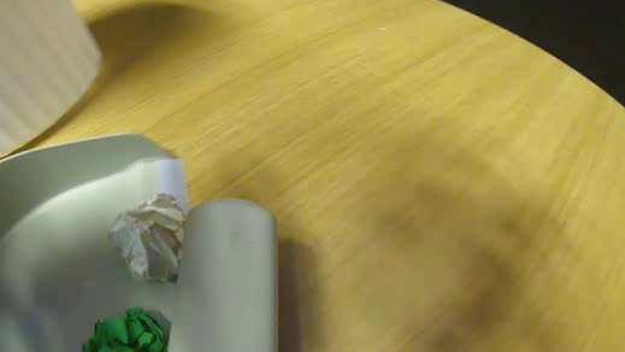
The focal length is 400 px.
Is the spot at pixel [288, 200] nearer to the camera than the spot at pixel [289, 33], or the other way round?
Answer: The spot at pixel [288, 200]
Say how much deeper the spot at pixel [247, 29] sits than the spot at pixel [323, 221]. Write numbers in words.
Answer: Five inches
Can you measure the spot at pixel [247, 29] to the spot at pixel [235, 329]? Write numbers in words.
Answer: Twelve inches
